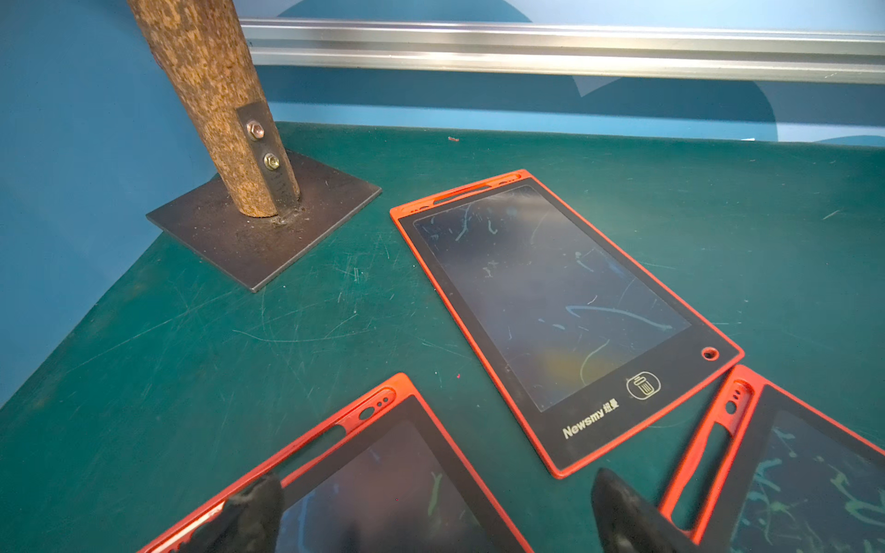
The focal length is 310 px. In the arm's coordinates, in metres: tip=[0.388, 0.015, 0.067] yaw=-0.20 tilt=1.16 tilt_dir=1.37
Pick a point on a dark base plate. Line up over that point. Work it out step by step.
Dark base plate: at (259, 229)
Spot straight below the gripper: (438, 505)
Offset right in the image ≈ -0.143 m
Offset up in the image ≈ 0.176 m
Image right, in the arm's axes = (cos(yaw), sin(yaw)) = (cos(-0.20), sin(-0.20)) = (0.980, -0.199)
Image up, in the arm's axes = (-sin(yaw), cos(yaw)) = (0.199, 0.980)
Move = offset right × image right + offset up × image up = -0.143 × (0.980, -0.199) + 0.176 × (0.199, 0.980) = (-0.105, 0.201) m
Target = tip + move = (0.388, 0.015) + (-0.105, 0.201) = (0.283, 0.216) m
Length of the move = √((-0.105)² + 0.201²) = 0.227 m
Lined up to begin with (within 0.02 m)? 0.227 ≥ 0.02, so no
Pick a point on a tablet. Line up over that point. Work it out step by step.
Tablet: at (383, 479)
Spot straight below the gripper: (438, 505)
Offset right in the image ≈ -0.026 m
Offset up in the image ≈ 0.010 m
Image right, in the arm's axes = (cos(yaw), sin(yaw)) = (cos(-0.20), sin(-0.20)) = (0.980, -0.199)
Image up, in the arm's axes = (-sin(yaw), cos(yaw)) = (0.199, 0.980)
Move = offset right × image right + offset up × image up = -0.026 × (0.980, -0.199) + 0.010 × (0.199, 0.980) = (-0.023, 0.015) m
Target = tip + move = (0.388, 0.015) + (-0.023, 0.015) = (0.365, 0.030) m
Length of the move = √((-0.023)² + 0.015²) = 0.027 m
Lined up to begin with (within 0.02 m)? 0.027 ≥ 0.02, so no
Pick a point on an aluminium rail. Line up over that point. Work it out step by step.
Aluminium rail: at (574, 47)
Spot straight below the gripper: (438, 505)
Offset right in the image ≈ 0.122 m
Offset up in the image ≈ 0.314 m
Image right, in the arm's axes = (cos(yaw), sin(yaw)) = (cos(-0.20), sin(-0.20)) = (0.980, -0.199)
Image up, in the arm's axes = (-sin(yaw), cos(yaw)) = (0.199, 0.980)
Move = offset right × image right + offset up × image up = 0.122 × (0.980, -0.199) + 0.314 × (0.199, 0.980) = (0.182, 0.283) m
Target = tip + move = (0.388, 0.015) + (0.182, 0.283) = (0.570, 0.298) m
Length of the move = √(0.182² + 0.283²) = 0.336 m
Lined up to begin with (within 0.02 m)? 0.336 ≥ 0.02, so no
